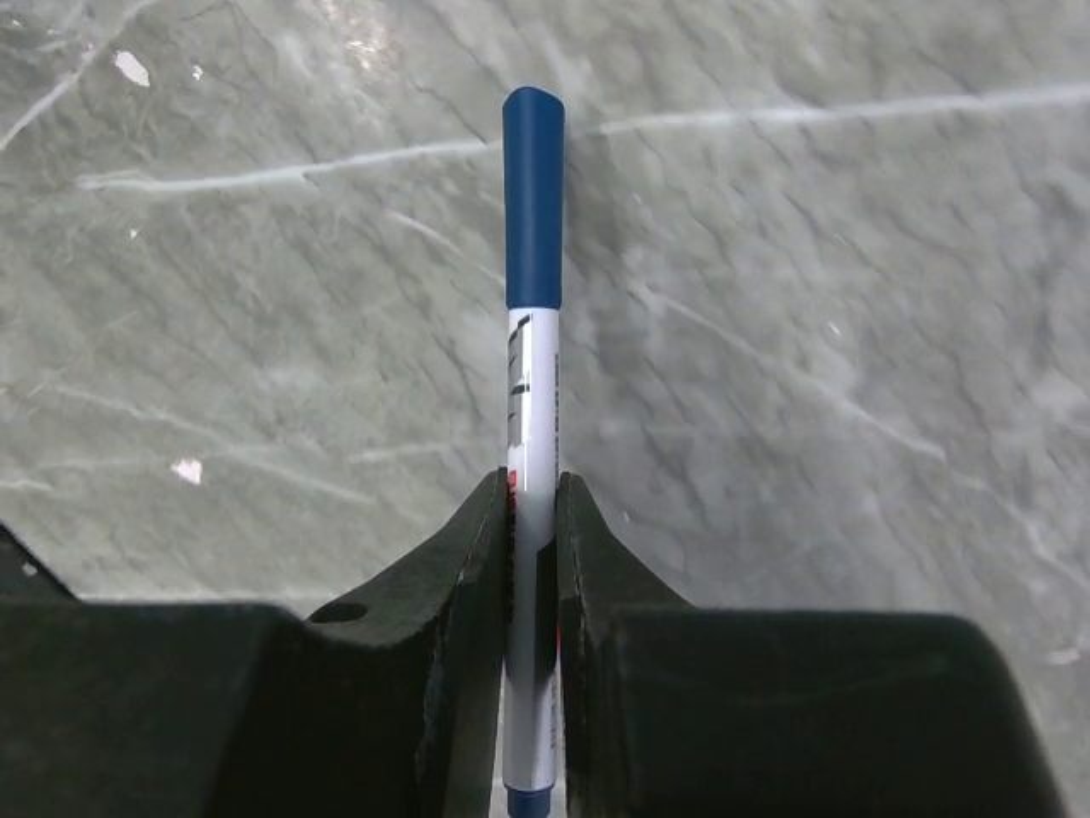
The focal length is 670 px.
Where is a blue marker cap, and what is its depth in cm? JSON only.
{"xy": [532, 111], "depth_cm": 12.5}
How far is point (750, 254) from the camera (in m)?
0.154
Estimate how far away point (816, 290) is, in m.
0.156
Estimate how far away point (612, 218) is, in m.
0.153
